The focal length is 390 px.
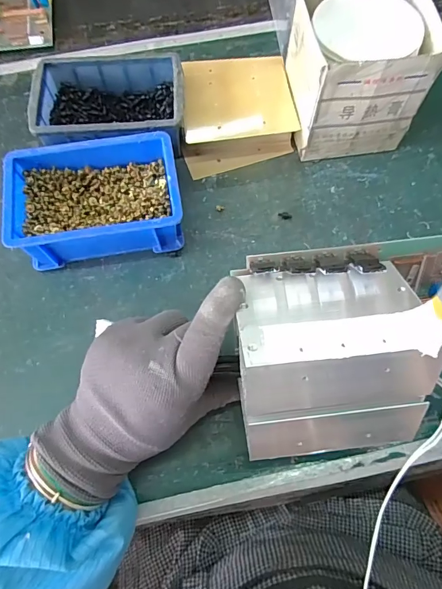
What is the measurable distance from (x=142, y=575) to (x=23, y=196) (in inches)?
16.90

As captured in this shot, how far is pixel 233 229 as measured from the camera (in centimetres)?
37.9

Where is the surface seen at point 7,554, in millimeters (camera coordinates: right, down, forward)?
(-119, 145, 217)

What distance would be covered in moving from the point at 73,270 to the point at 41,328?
6.1 cm

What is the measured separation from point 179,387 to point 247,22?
472 mm

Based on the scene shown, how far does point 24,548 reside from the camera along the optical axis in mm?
220

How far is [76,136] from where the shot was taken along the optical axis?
14.54 inches

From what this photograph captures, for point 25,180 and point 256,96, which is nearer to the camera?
point 25,180

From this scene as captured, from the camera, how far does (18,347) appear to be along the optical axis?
1.103ft

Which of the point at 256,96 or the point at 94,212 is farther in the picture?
the point at 256,96

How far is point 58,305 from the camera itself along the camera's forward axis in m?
0.350

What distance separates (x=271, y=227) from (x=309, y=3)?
197 mm

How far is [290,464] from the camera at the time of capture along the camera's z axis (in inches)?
11.75

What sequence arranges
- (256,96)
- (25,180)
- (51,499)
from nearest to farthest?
(51,499)
(25,180)
(256,96)

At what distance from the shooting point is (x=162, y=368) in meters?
0.235

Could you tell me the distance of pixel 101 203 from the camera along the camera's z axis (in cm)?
36.1

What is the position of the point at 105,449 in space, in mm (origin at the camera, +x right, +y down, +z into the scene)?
(-74, 99, 248)

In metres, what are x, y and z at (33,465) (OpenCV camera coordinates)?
(-0.121, 0.110, 0.250)

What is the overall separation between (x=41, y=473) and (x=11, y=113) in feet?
1.279

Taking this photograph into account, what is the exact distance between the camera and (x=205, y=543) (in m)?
0.441

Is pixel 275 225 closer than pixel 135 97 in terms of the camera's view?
Yes

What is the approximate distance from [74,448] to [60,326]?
0.129 meters

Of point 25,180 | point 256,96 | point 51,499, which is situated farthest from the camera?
point 256,96
